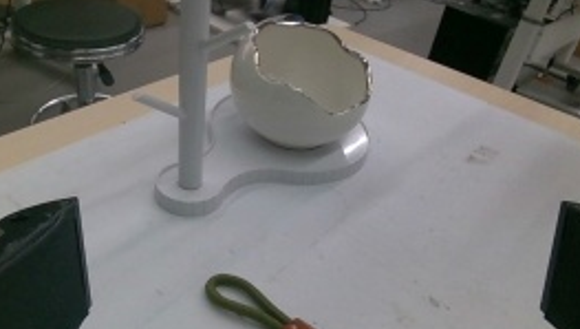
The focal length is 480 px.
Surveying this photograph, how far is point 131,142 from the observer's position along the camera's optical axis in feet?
1.519

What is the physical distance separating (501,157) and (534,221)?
108mm

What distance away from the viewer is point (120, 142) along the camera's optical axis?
461 mm

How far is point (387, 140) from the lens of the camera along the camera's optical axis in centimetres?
54.3

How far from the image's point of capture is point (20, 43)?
3.649ft

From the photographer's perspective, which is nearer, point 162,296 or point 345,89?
point 162,296

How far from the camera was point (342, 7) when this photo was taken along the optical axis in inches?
125.70

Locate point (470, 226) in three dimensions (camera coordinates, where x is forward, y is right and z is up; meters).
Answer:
(0.436, 0.163, -0.056)

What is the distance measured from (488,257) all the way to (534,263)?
4.0 cm

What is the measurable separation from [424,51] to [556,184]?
2.348m

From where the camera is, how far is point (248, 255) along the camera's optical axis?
365 millimetres

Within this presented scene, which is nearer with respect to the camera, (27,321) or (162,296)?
(27,321)

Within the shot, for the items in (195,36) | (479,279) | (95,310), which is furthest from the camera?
(479,279)

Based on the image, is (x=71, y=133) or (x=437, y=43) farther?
(x=437, y=43)

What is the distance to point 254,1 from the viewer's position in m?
2.583

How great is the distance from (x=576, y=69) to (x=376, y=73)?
2301 millimetres

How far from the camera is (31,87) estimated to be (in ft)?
5.746

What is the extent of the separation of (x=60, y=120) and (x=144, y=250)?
233 mm

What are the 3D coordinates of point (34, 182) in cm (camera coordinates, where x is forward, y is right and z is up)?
(39.6, -21.8, -1.5)

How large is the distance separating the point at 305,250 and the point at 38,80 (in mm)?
1764

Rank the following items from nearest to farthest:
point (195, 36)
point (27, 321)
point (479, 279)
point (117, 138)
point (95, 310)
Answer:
point (27, 321), point (95, 310), point (195, 36), point (479, 279), point (117, 138)

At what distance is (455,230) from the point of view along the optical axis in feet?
1.408

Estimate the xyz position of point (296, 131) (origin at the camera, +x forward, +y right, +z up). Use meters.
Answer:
(0.430, 0.005, 0.029)
